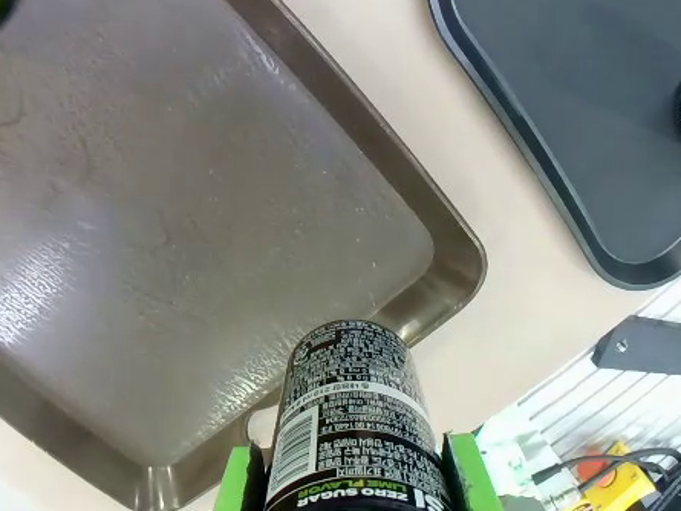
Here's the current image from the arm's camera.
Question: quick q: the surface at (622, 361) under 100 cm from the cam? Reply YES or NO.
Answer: YES.

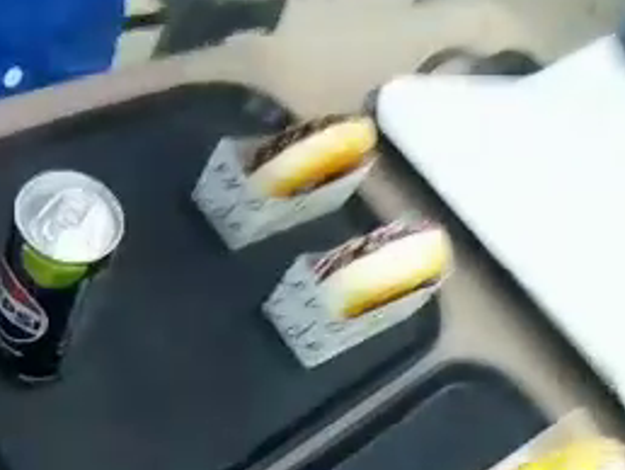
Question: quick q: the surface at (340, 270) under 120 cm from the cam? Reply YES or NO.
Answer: YES.

